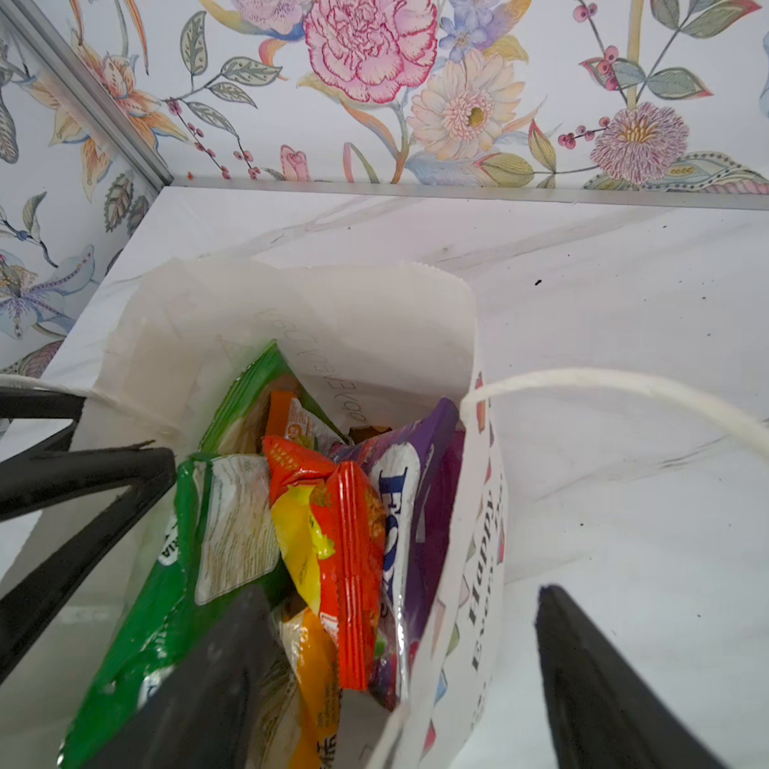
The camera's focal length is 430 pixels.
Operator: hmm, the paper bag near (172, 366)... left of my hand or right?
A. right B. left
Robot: B. left
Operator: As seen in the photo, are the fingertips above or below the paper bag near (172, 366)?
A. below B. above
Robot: A. below
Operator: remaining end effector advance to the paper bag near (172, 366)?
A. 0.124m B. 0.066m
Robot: A. 0.124m
